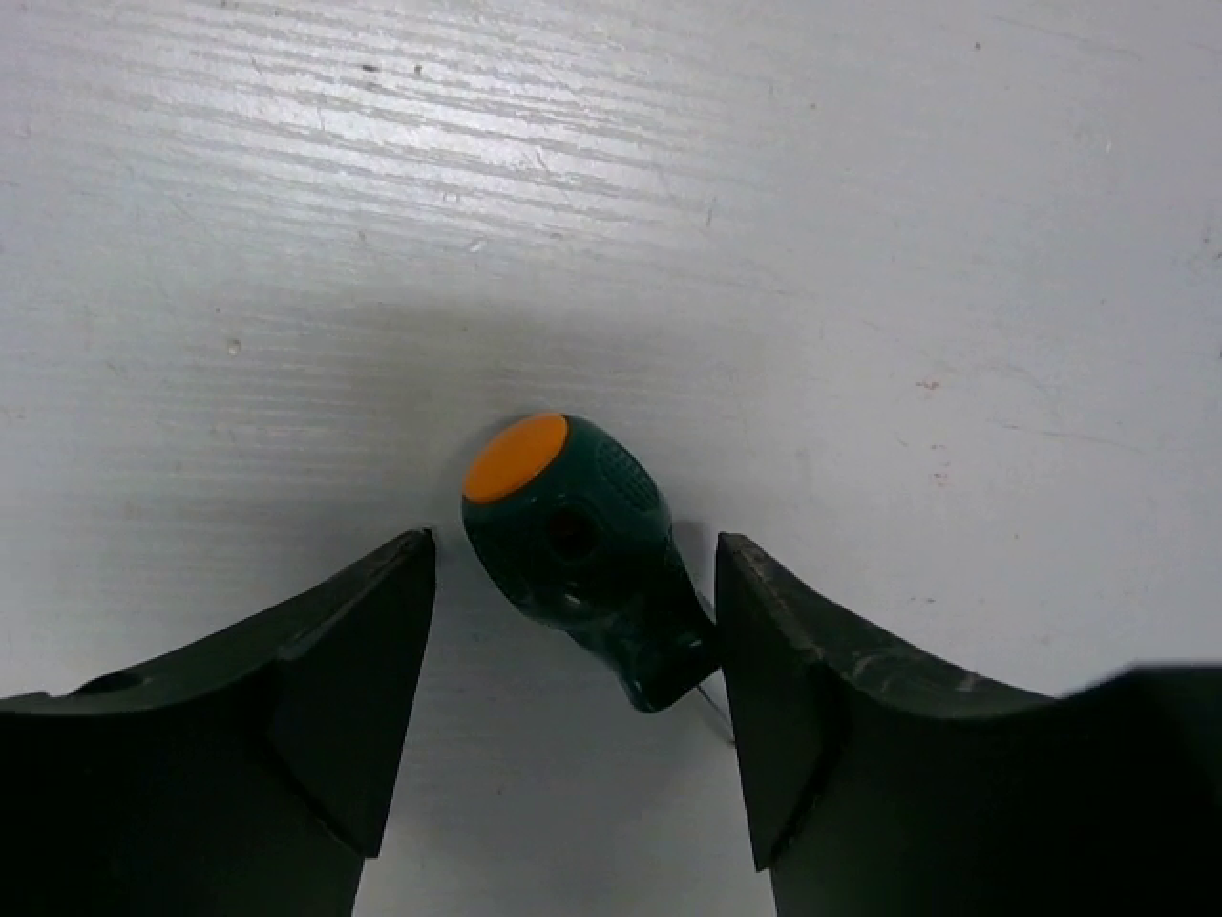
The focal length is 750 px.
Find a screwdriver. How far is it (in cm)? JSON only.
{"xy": [554, 507], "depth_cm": 12.2}
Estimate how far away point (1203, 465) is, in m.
0.187
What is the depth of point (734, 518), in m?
0.164
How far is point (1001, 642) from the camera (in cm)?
18.8
